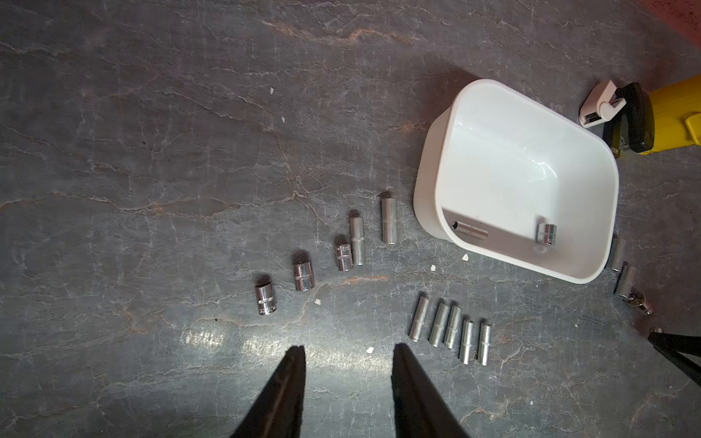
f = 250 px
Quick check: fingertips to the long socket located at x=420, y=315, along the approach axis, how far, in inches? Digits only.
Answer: 5.6
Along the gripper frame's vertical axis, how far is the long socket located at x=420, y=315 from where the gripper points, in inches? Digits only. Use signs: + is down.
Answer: +5.3
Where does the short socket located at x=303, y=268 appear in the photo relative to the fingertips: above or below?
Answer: above
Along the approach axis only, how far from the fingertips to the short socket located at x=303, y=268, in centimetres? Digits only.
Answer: 13.0
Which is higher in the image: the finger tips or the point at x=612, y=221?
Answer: the point at x=612, y=221
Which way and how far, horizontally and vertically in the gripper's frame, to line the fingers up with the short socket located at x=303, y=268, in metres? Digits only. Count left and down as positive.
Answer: (+0.043, +0.061)
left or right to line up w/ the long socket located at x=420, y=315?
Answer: right
